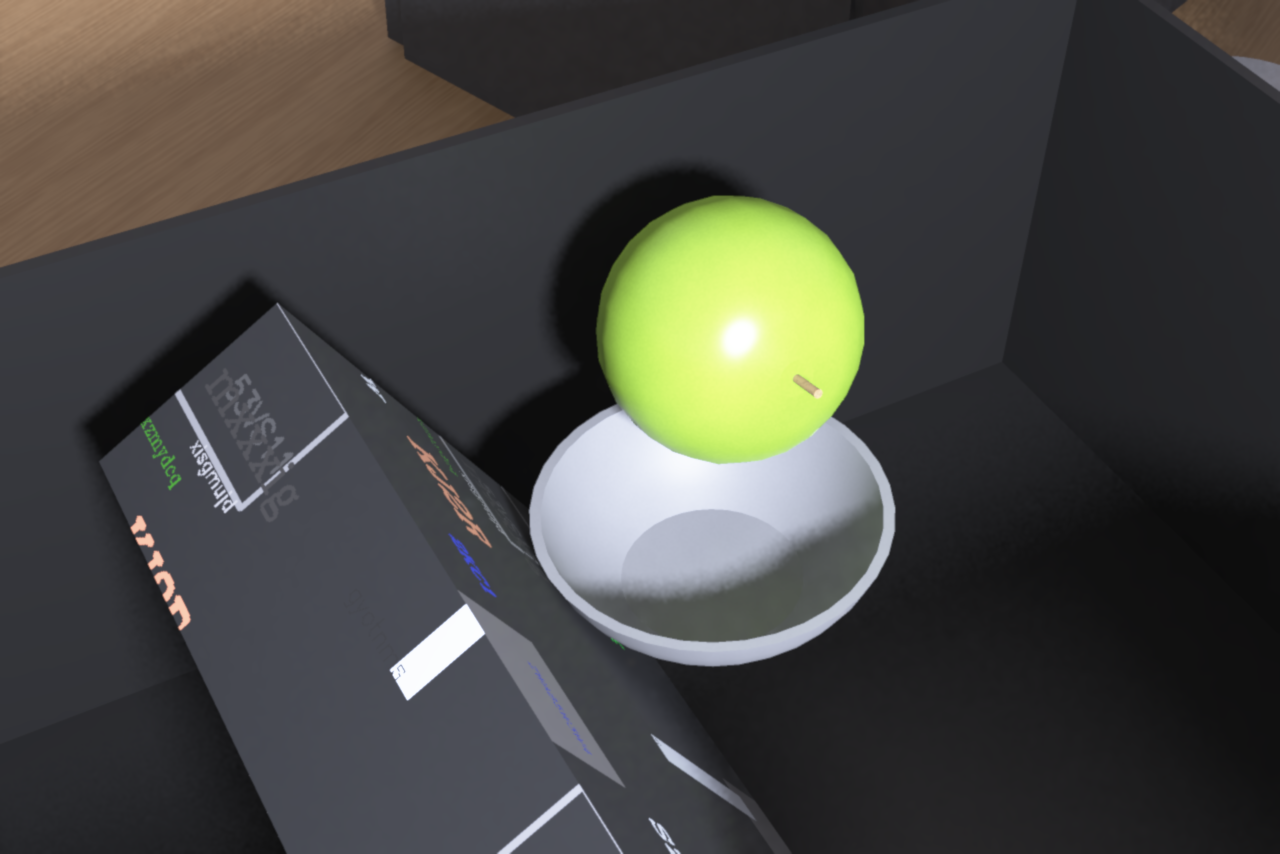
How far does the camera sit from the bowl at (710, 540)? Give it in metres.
0.537
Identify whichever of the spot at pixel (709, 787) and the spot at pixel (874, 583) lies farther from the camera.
spot at pixel (874, 583)
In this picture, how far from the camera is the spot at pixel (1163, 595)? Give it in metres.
0.616
